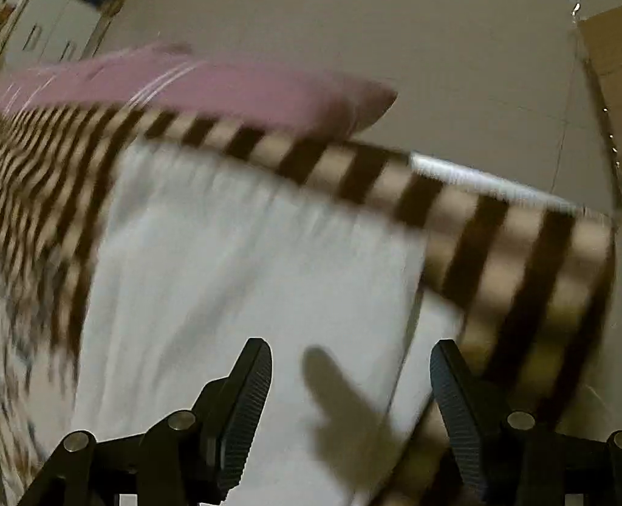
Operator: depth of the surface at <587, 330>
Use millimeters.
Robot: 93 millimeters
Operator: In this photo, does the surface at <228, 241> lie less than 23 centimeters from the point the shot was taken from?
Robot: Yes
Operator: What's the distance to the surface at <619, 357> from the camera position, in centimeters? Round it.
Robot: 41 centimeters
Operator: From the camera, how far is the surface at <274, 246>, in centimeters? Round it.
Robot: 13 centimeters
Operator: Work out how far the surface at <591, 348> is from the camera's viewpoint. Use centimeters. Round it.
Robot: 9 centimeters
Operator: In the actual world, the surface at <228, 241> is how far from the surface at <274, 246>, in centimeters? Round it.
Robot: 2 centimeters
